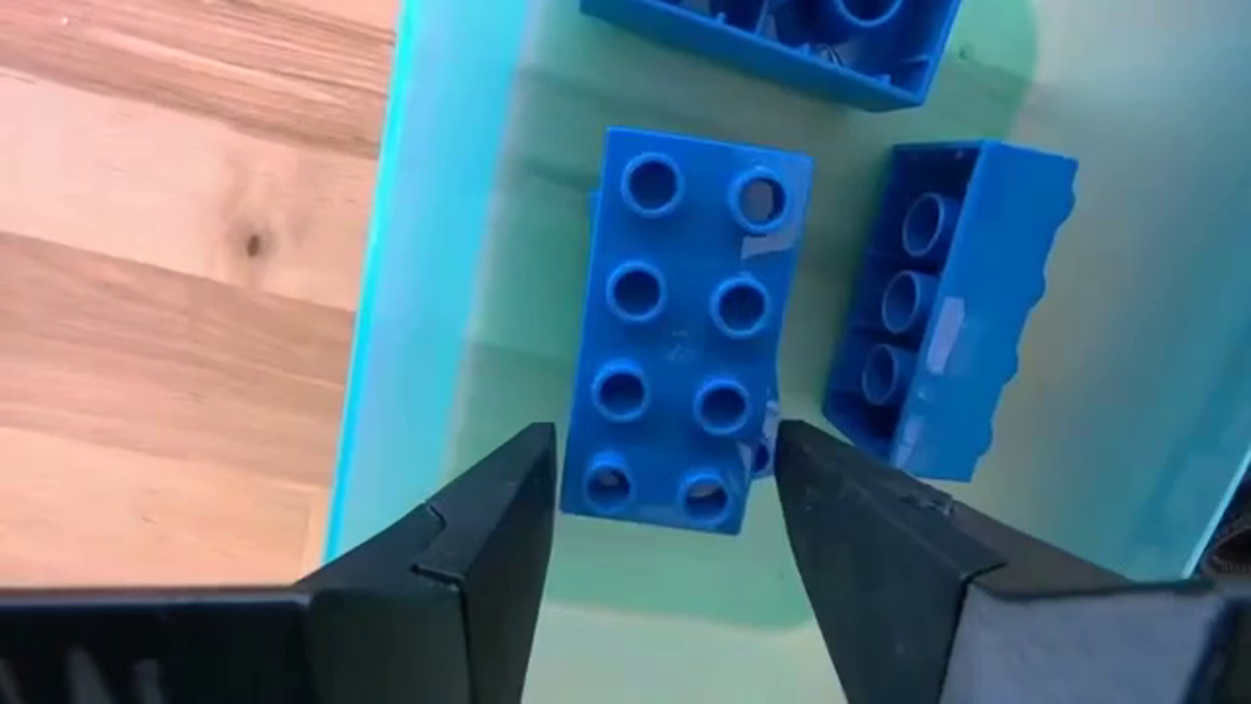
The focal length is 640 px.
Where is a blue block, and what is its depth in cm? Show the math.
Position in the image: (673, 311)
Edges: (652, 522), (711, 142)
Size in pixels = sqrt((711 - 652)**2 + (522 - 142)**2) = 385 px
Physical size ~ 5.7 cm
Distance = focal length * physical size / size in pixels = 640 * 5.7 / 385 = 9.5 cm
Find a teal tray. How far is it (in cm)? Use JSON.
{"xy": [440, 294], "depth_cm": 13.7}
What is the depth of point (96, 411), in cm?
14.1
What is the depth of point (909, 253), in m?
0.123
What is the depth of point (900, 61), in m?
0.116
